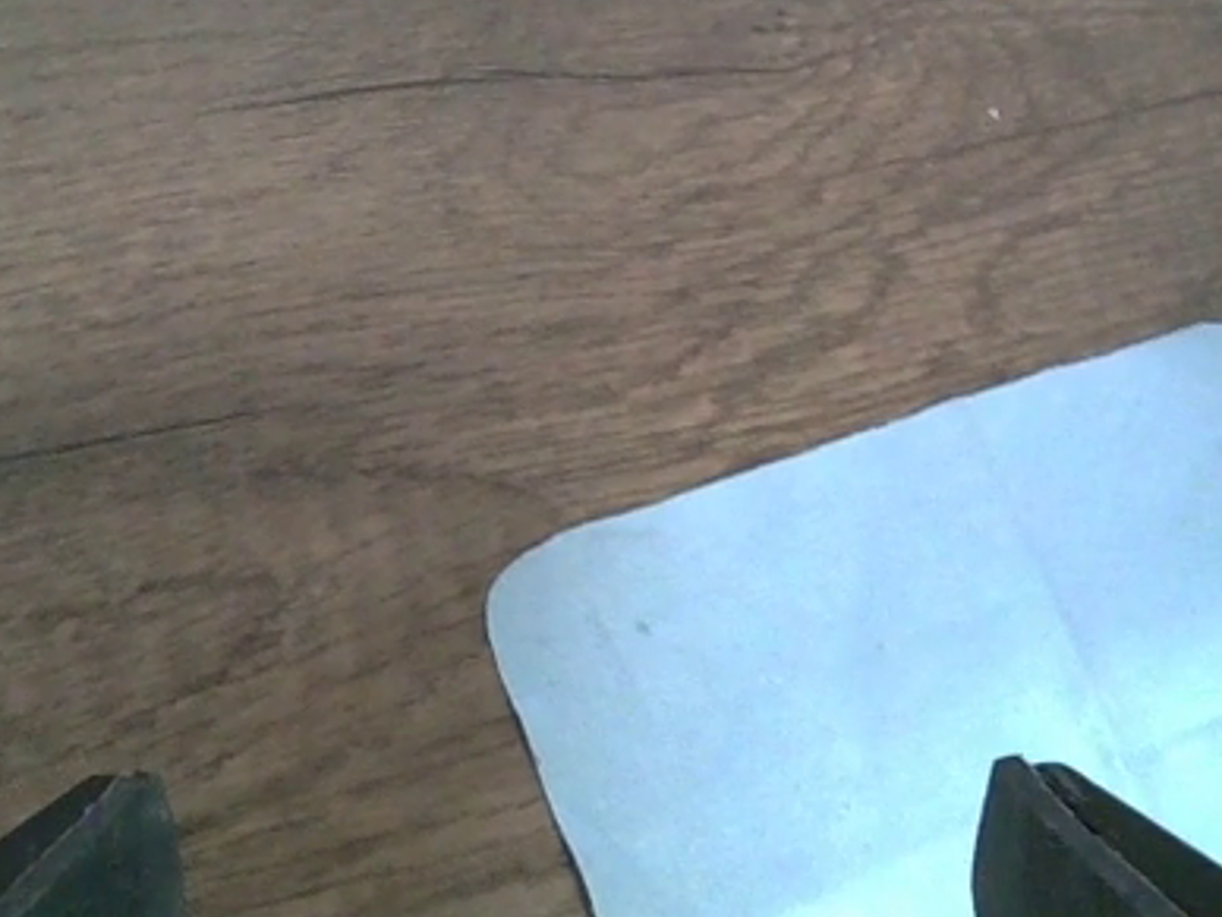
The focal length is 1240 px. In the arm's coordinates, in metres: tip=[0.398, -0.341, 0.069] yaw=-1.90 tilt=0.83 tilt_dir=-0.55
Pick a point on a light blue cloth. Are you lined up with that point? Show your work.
Light blue cloth: at (1116, 568)
Where the gripper would land if lowered straight down: (475, 853)
Gap right in the picture: about 0.092 m
Gap up in the picture: about 0.037 m
Picture right, in the arm's axes = (cos(yaw), sin(yaw)) = (cos(-1.90), sin(-1.90)) = (-0.323, -0.946)
Picture up, in the arm's axes = (-sin(yaw), cos(yaw)) = (0.946, -0.323)
Move = gap right * picture right + gap up * picture up = 0.092 * (-0.323, -0.946) + 0.037 * (0.946, -0.323) = (0.005, -0.099) m
Target = tip + move = (0.398, -0.341) + (0.005, -0.099) = (0.403, -0.440) m
Length of the move = sqrt(0.005^2 + (-0.099)^2) = 0.099 m
Lined up (within 0.02 m)? 0.099 >= 0.02, so no
